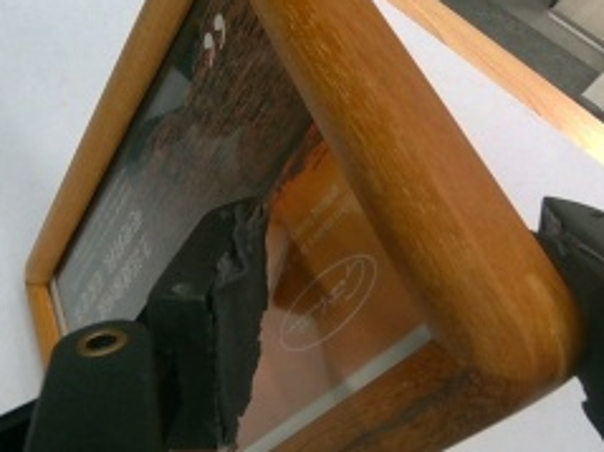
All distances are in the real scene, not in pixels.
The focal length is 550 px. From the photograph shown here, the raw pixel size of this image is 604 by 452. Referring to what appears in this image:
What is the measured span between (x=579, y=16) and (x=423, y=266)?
1796 millimetres

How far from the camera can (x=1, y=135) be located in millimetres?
261

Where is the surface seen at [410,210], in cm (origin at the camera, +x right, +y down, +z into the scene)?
(1.5, -0.2, 7.4)

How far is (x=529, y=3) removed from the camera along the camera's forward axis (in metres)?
1.554

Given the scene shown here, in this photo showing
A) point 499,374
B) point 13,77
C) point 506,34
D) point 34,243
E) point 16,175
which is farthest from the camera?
point 506,34

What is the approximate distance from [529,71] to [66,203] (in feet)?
1.037

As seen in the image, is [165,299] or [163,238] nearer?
[165,299]

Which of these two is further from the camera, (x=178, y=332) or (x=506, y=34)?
(x=506, y=34)

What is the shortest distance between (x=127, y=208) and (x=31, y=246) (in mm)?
87

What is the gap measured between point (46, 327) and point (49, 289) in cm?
1.5

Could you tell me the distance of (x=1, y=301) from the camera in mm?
224

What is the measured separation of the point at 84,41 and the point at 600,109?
1408 millimetres

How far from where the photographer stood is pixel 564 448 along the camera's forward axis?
0.223m

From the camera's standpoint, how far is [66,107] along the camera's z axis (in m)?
0.274

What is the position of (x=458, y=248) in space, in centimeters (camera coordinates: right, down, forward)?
(2.1, 0.3, 7.2)

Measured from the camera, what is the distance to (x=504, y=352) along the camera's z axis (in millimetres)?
68

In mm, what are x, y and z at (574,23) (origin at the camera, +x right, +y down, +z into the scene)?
(801, -594, 1520)

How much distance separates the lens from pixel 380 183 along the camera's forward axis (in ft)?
0.251

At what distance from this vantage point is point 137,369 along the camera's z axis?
2.54 inches

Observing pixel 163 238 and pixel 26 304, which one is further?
pixel 26 304

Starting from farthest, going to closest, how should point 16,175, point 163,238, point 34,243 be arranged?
point 16,175 → point 34,243 → point 163,238

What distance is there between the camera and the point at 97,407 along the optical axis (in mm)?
59
